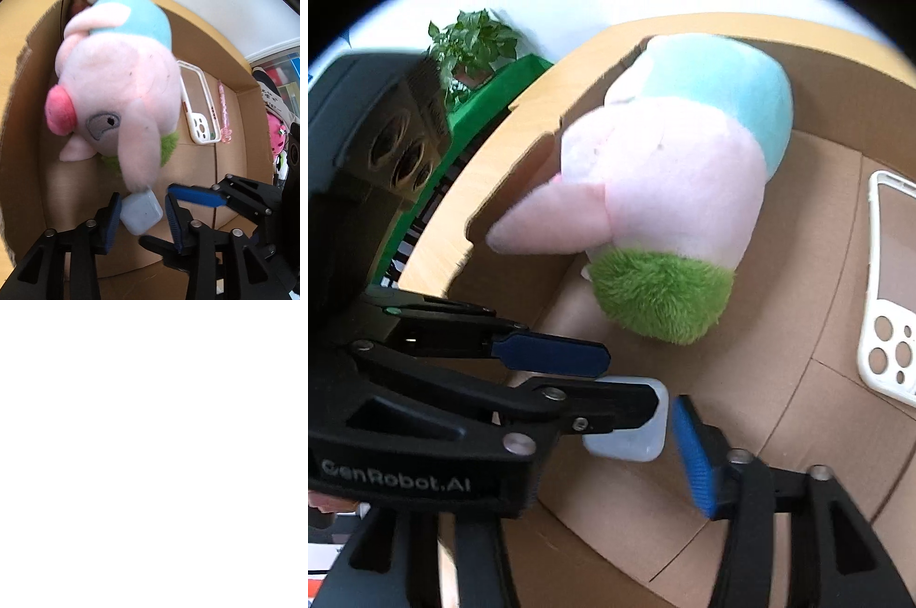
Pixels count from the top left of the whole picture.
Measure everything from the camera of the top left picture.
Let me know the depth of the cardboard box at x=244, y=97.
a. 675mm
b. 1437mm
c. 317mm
c
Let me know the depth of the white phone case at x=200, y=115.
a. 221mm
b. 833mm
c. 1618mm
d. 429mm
a
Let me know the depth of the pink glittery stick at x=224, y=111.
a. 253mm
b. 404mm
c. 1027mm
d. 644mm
a
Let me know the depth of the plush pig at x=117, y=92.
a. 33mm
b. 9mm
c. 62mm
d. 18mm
c
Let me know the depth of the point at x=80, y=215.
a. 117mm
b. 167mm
a
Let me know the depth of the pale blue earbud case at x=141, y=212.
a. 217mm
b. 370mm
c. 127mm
c
